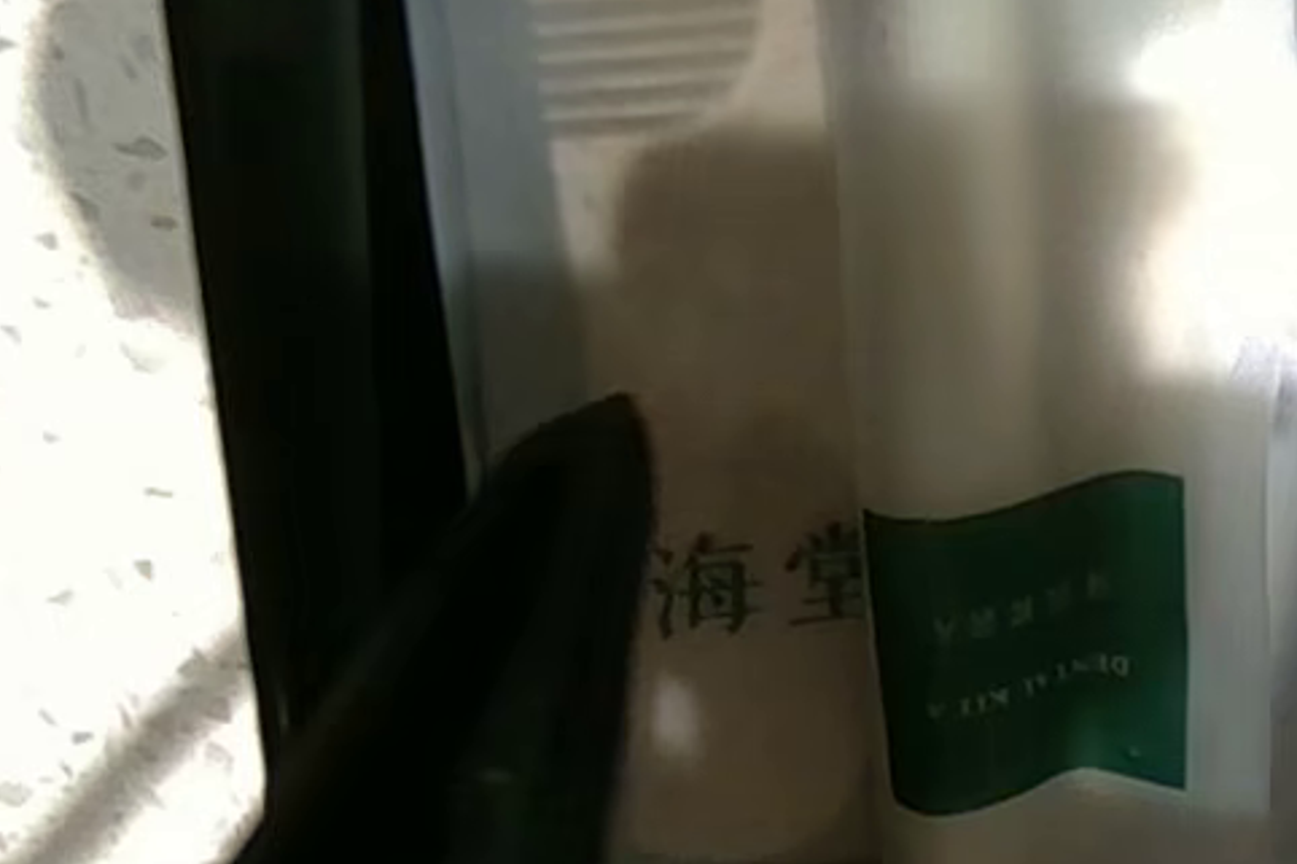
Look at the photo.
- Before I pick it up, is the green label @ (1031, 641) wider than 0.04 m?
- No.
- What's the distance to the green label @ (1031, 641) from the camera position, in meters?
- The green label @ (1031, 641) sits about 0.09 m away.
